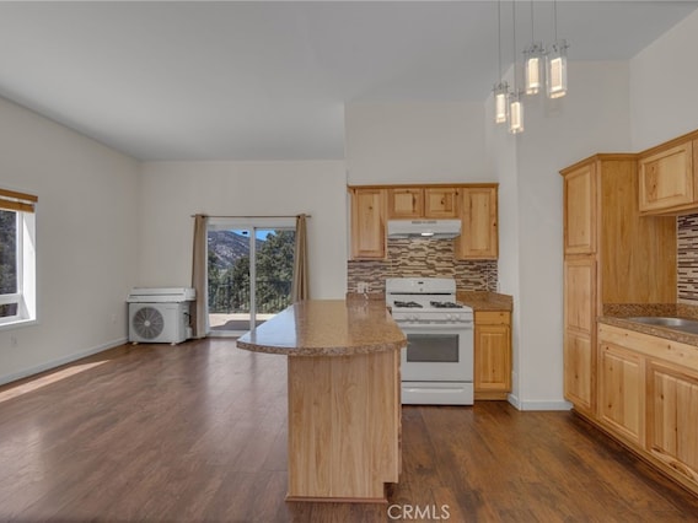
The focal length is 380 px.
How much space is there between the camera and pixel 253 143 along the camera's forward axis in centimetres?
555

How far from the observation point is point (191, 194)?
21.5 ft

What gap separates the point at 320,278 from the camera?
20.9ft

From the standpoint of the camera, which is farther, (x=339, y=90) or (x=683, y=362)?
(x=339, y=90)

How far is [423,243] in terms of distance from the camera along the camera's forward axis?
4292mm

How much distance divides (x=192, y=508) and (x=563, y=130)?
13.1 ft

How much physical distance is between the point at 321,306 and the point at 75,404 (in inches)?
96.5

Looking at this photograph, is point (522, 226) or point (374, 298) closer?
point (522, 226)

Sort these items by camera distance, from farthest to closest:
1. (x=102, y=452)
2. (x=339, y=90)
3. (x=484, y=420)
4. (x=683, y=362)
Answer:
(x=339, y=90) → (x=484, y=420) → (x=102, y=452) → (x=683, y=362)

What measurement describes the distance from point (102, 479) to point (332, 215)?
4.78m

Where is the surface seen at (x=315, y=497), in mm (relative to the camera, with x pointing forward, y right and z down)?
(2043, -181, 1278)

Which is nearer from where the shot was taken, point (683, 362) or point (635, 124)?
point (683, 362)

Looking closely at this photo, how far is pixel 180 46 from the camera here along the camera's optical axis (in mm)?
3081

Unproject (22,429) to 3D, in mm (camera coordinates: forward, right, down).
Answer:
(2978, -2546, 1310)

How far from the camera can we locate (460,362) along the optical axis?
3460 millimetres

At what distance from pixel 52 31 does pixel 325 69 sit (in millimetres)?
2114

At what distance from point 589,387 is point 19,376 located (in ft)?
18.7

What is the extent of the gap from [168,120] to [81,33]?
177 cm

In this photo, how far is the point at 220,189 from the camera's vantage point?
652 cm

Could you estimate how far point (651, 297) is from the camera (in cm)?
281

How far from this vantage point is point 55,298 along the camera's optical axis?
187 inches

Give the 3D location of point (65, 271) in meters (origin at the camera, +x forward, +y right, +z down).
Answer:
(4.91, -3.65, 0.13)

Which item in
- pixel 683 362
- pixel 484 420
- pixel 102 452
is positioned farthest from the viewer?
pixel 484 420
